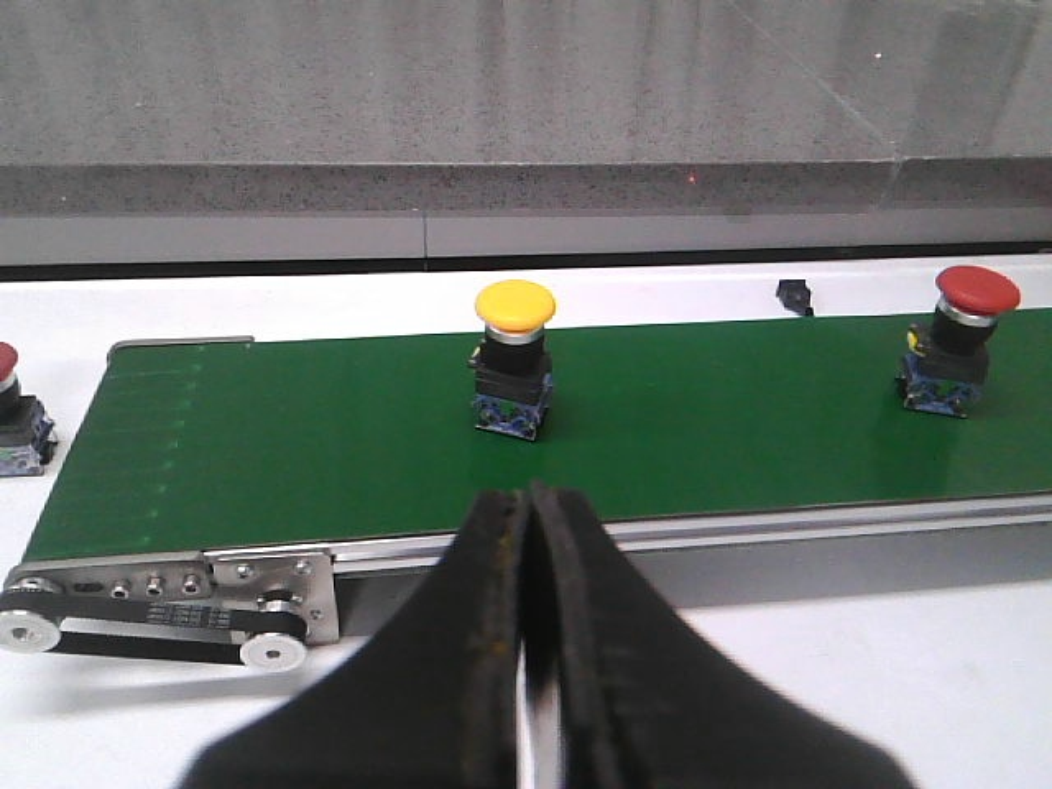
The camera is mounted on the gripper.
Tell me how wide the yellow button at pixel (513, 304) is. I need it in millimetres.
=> 37 millimetres
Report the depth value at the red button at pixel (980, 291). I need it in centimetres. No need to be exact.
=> Approximately 39 centimetres.
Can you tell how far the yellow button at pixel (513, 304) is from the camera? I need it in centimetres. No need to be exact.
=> 37 centimetres, roughly.
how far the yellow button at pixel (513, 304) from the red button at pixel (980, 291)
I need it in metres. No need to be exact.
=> They're about 0.23 metres apart.
